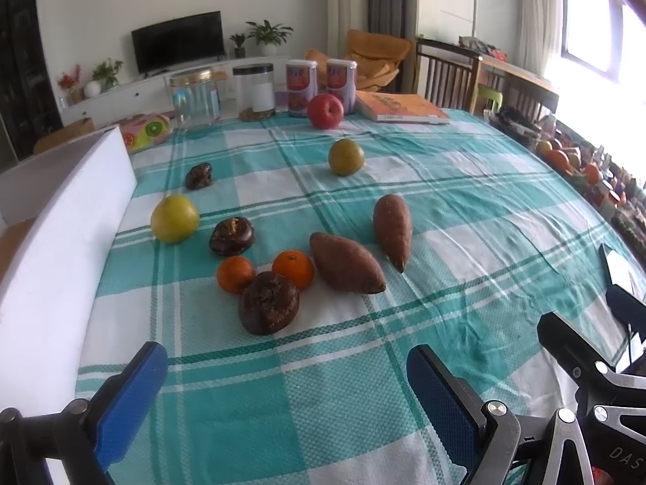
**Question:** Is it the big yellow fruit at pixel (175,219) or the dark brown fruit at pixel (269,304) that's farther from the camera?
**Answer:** I think the big yellow fruit.

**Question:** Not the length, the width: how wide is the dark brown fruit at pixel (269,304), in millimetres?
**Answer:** Looks like 50 millimetres.

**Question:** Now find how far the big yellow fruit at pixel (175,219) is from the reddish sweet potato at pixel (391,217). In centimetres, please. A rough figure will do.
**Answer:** It comes to 21 centimetres.

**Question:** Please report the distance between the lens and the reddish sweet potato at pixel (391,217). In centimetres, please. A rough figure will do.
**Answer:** It's about 26 centimetres away.

